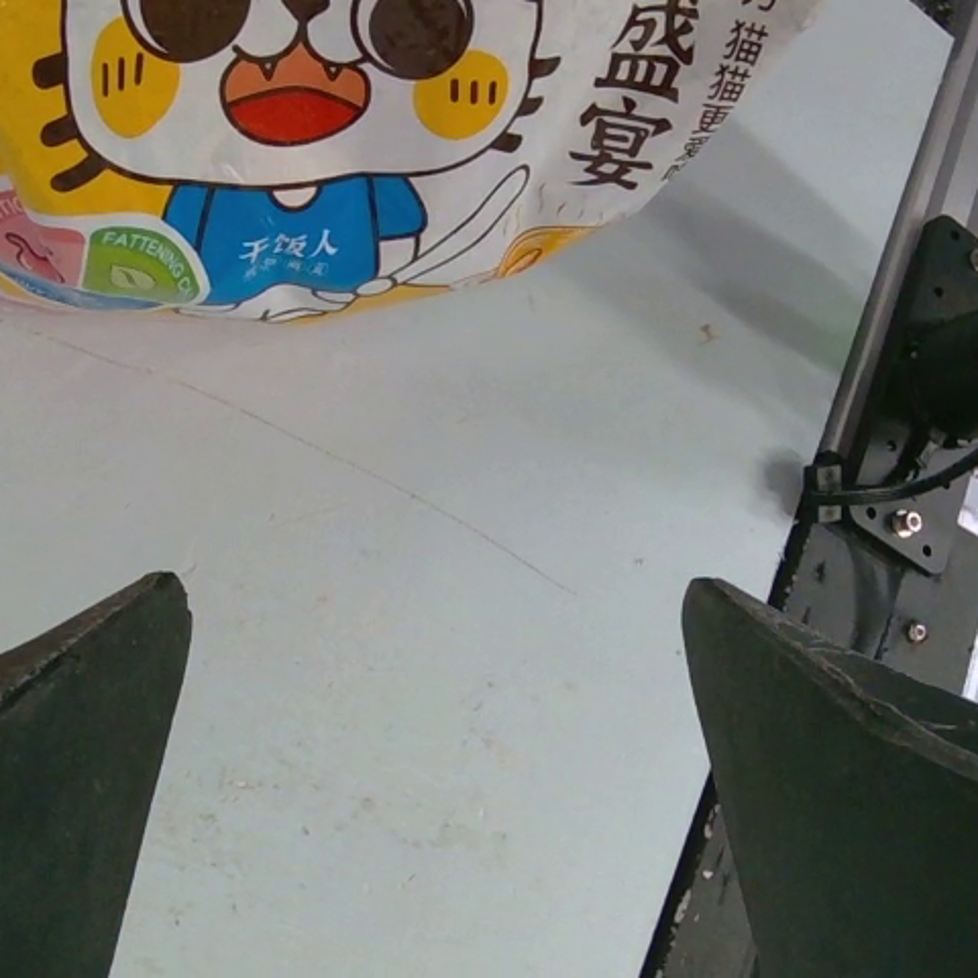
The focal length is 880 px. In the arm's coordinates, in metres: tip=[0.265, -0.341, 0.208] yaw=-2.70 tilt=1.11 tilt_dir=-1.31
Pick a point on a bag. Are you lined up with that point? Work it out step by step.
Bag: pixel (274, 161)
Spot straight below the gripper: (255, 634)
Gap right in the image ≈ -0.021 m (measured in the arm's xy plane; from this camera angle, the point appears right of the landing spot)
Gap up in the image ≈ 0.105 m
Image right, in the arm's axes = (cos(yaw), sin(yaw)) = (cos(-2.70), sin(-2.70)) = (-0.904, -0.427)
Image up, in the arm's axes = (-sin(yaw), cos(yaw)) = (0.427, -0.904)
Move = gap right × image right + gap up × image up = -0.021 × (-0.904, -0.427) + 0.105 × (0.427, -0.904) = (0.064, -0.086) m
Goal = tip + move = (0.265, -0.341) + (0.064, -0.086) = (0.329, -0.427) m
Length of the move = √(0.064² + (-0.086)²) = 0.107 m
Lined up (within 0.02 m)? 0.107 ≥ 0.02, so no
